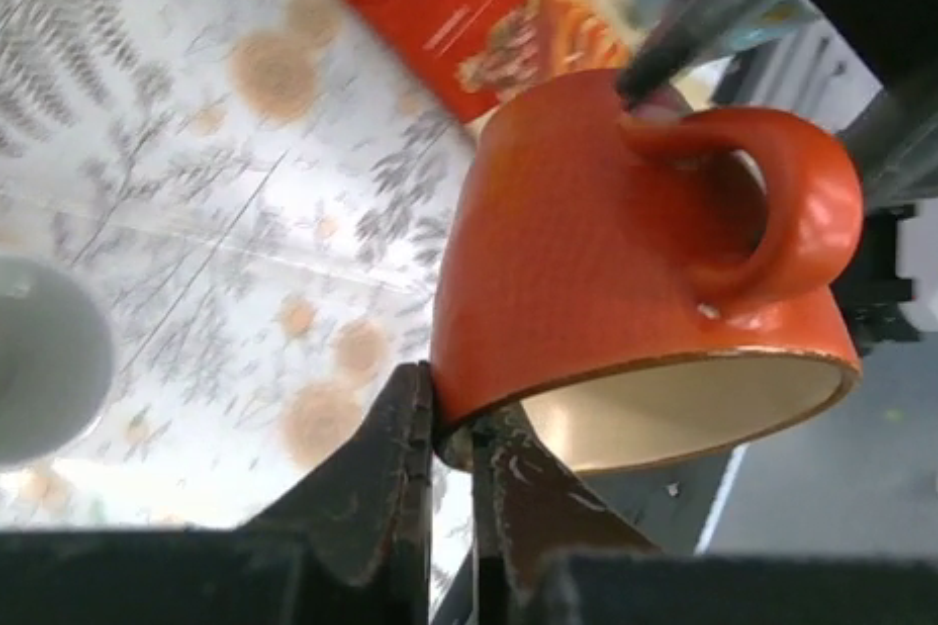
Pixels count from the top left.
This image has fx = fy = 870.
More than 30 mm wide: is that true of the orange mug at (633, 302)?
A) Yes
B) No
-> A)
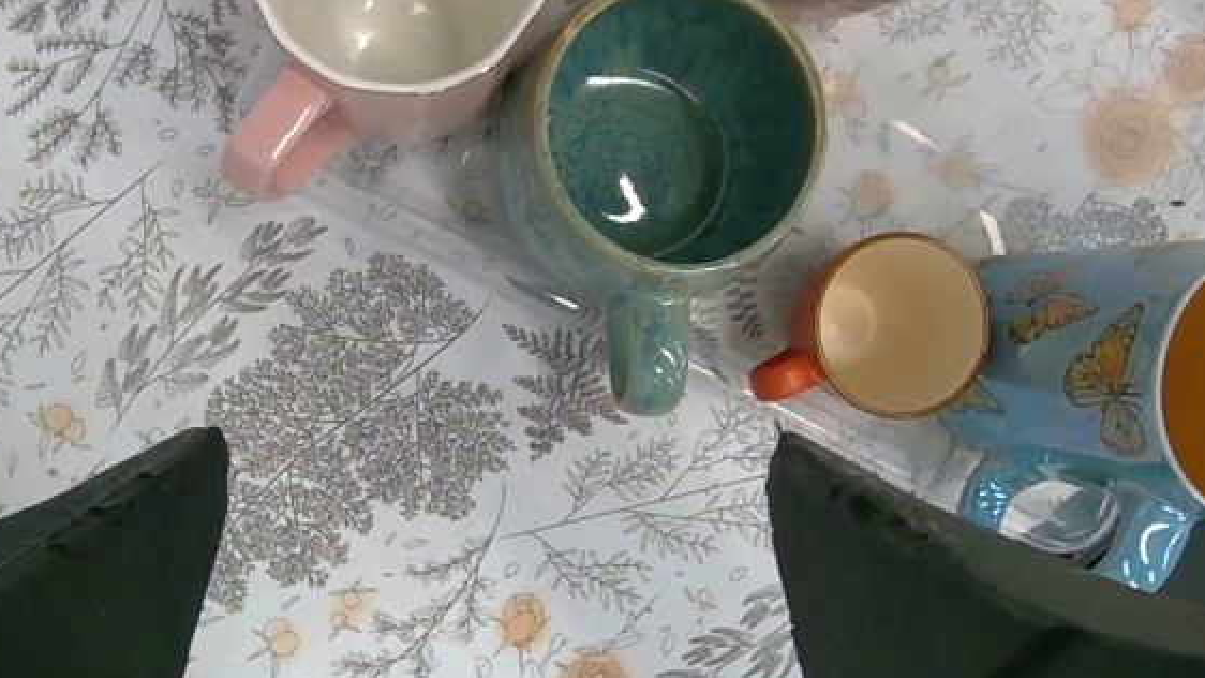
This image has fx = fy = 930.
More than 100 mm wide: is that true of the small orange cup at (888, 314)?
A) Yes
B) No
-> B)
